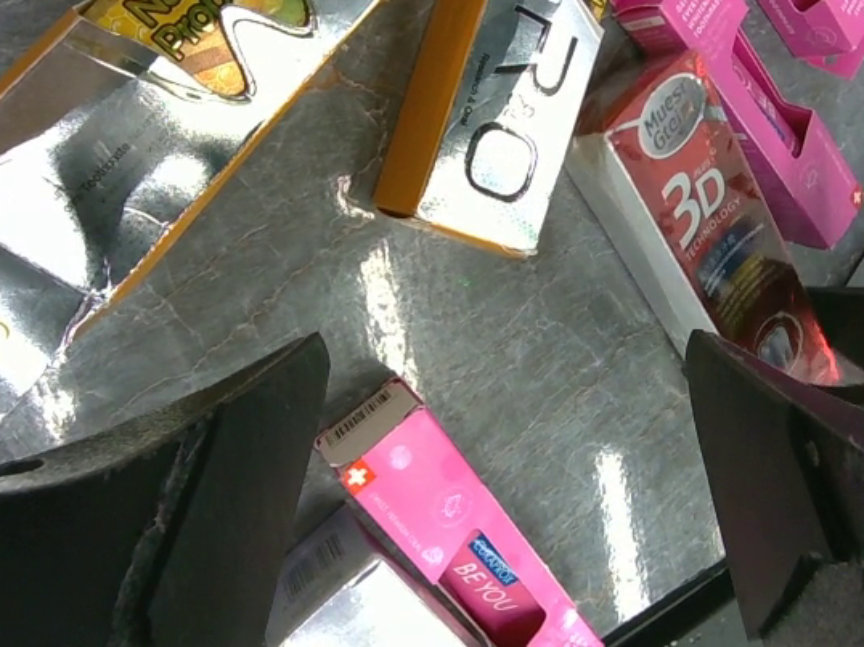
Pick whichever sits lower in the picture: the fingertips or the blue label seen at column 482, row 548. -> the blue label seen at column 482, row 548
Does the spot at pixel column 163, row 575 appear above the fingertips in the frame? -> no
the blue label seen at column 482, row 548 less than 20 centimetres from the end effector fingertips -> yes
